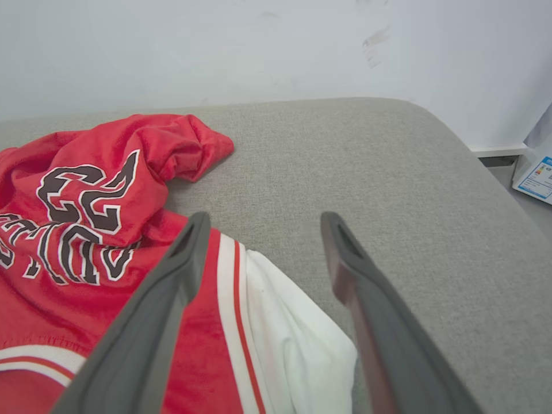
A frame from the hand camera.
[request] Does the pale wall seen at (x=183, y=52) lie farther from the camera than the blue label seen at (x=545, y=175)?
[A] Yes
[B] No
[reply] B
